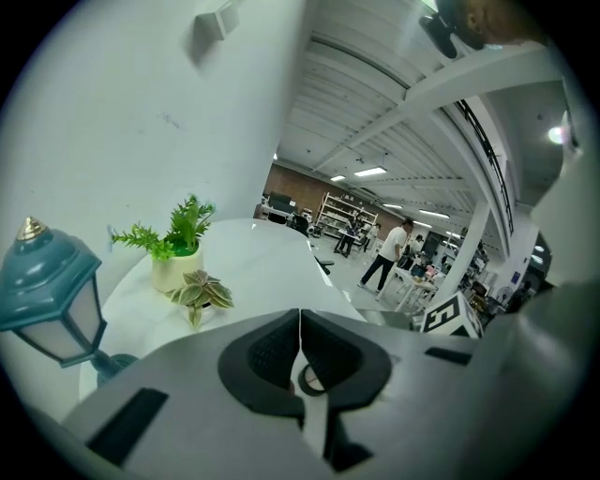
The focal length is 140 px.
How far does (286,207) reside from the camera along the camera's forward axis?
3937 mm

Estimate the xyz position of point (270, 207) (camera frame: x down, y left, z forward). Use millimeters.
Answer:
(-918, 790, 3828)

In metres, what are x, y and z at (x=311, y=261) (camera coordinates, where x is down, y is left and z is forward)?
(0.087, -0.054, 0.596)

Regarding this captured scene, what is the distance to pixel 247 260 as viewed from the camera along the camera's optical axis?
0.424 m

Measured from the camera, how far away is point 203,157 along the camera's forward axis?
390 mm

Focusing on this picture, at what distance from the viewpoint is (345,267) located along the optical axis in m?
3.518

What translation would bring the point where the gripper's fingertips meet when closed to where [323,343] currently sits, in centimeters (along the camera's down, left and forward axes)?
(1.2, -0.8, -3.3)

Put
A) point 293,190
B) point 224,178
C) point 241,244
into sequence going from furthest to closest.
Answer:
point 293,190, point 224,178, point 241,244

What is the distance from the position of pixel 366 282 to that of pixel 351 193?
10.636 feet

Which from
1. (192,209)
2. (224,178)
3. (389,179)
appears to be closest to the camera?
(192,209)

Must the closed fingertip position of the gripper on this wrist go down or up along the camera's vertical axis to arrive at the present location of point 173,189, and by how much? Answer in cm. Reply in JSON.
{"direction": "up", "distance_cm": 19.5}

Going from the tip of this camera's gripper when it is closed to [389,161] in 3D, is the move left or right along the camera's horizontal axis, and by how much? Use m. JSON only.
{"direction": "right", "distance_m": 2.081}

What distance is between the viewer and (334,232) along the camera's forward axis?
5.286 metres

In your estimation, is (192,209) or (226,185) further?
(226,185)

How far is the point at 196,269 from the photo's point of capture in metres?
0.227

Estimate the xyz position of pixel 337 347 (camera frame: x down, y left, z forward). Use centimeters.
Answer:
(6.0, -2.1, 6.7)

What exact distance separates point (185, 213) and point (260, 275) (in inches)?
9.43

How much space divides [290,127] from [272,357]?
12.798 ft

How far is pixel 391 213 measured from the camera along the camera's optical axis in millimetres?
4515

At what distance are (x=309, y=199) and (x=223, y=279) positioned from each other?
16.102 ft

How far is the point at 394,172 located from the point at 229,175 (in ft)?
13.011

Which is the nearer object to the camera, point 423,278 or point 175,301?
point 175,301

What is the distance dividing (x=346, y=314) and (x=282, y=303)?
0.173m

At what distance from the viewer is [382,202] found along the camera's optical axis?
4461 mm

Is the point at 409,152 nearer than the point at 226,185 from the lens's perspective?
No

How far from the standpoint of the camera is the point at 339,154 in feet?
10.477

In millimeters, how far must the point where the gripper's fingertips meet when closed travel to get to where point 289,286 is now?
278
